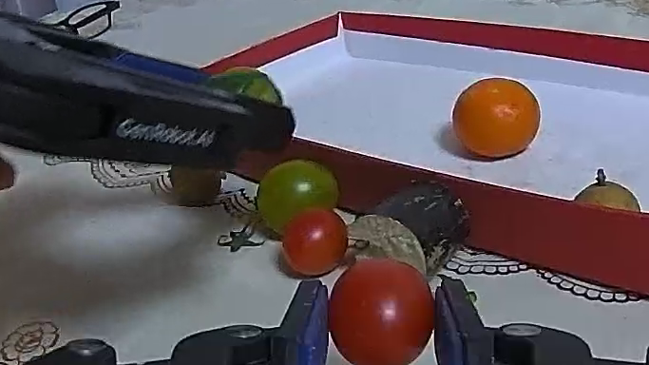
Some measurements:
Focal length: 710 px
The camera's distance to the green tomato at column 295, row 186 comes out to 12 inches.
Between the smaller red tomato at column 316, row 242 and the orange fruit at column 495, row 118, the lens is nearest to the smaller red tomato.
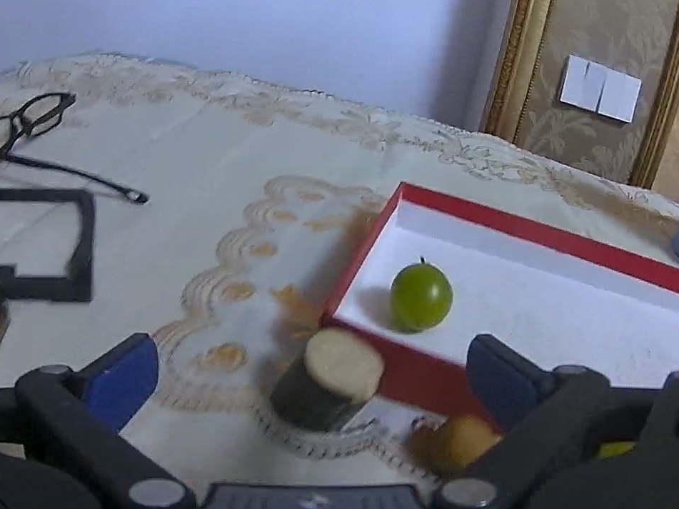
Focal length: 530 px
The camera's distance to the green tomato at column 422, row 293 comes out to 10 inches.
